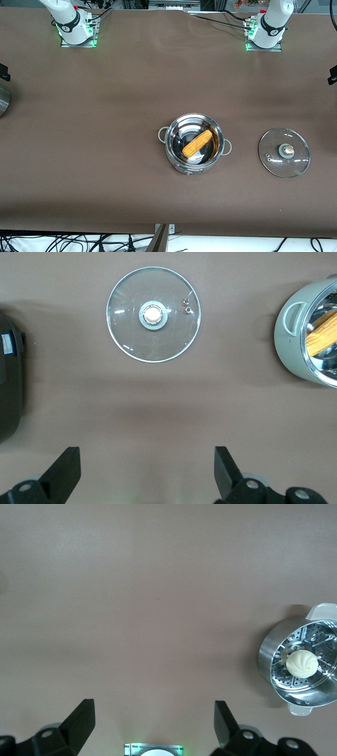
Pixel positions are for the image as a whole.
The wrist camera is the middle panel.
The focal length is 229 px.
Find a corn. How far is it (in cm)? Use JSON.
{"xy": [327, 330], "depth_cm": 53.4}
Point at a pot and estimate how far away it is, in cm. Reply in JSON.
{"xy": [292, 348], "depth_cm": 50.3}
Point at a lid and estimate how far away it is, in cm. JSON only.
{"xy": [153, 315], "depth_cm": 53.9}
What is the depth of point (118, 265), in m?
0.569
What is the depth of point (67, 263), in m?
0.568
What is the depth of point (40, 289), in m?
0.578
